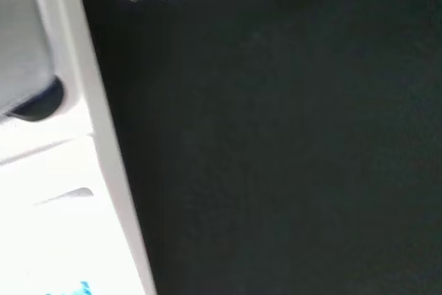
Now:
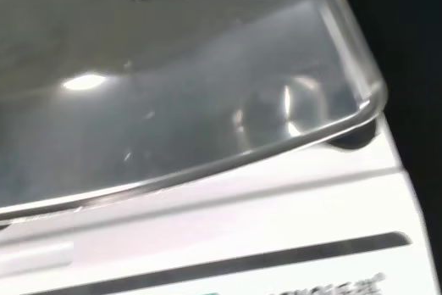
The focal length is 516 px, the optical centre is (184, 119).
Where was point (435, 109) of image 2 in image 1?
[172, 90]
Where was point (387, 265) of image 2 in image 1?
[80, 217]
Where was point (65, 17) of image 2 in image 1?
out of view
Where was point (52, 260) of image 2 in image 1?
out of view
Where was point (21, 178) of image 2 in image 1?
out of view
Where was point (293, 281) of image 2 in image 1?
[1, 244]
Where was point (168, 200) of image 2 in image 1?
out of view
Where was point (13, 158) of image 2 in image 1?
out of view
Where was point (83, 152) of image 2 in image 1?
out of view
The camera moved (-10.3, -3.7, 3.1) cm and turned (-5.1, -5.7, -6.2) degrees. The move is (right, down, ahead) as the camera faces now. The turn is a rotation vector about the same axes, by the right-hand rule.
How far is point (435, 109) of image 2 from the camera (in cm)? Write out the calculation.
Same point in image 1: (172, 90)
Lens distortion: small
With the camera's turn undone = (172, 90) rotated by (5.1, 5.7, 6.2) degrees = (229, 45)
Parallax in x = 229 - 435 = -206 px
Pixels from centre = 229 - 184 = 45 px
Depth = (focal length · move right - pixels from centre · move ahead) / parallax = (516 · (-10.3) - 45 · 3.1) / (-206) = (-5314.8 - 139.5) / (-206) = -5454.3 / (-206) = 26.5 cm
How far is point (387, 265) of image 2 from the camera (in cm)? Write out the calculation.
Same point in image 1: (80, 217)
Lens distortion: small
With the camera's turn undone = (80, 217) rotated by (5.1, 5.7, 6.2) degrees = (126, 160)
Parallax in x = 126 - 387 = -261 px
Pixels from centre = 126 - 184 = -58 px
Depth = (focal length · move right - pixels from centre · move ahead) / parallax = (516 · (-10.3) - (-58) · 3.1) / (-261) = (-5314.8 - (-179.8)) / (-261) = -5135 / (-261) = 19.7 cm
